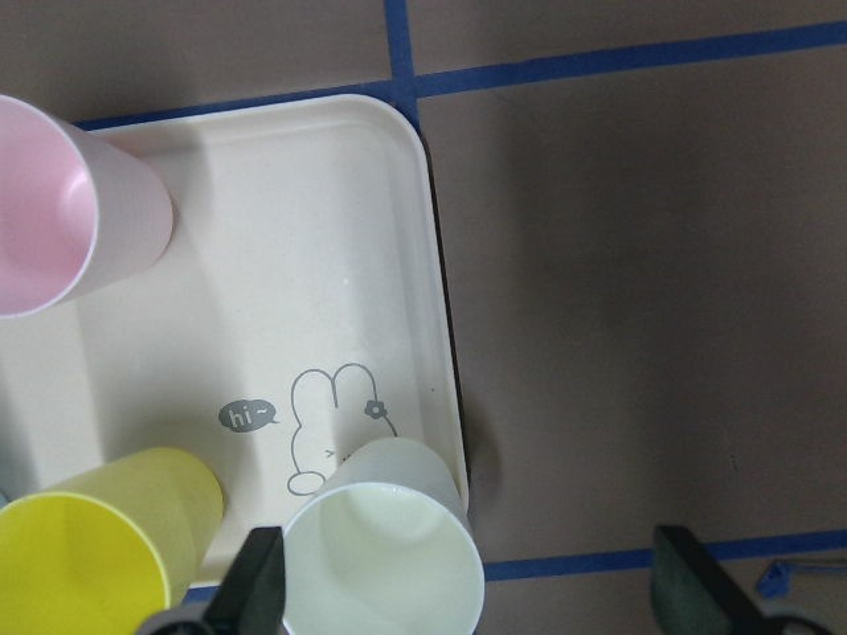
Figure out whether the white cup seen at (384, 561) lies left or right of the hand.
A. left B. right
A
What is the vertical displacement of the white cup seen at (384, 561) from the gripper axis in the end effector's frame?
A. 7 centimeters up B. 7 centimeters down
B
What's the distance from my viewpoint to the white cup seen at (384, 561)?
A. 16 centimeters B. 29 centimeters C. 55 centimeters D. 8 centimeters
B
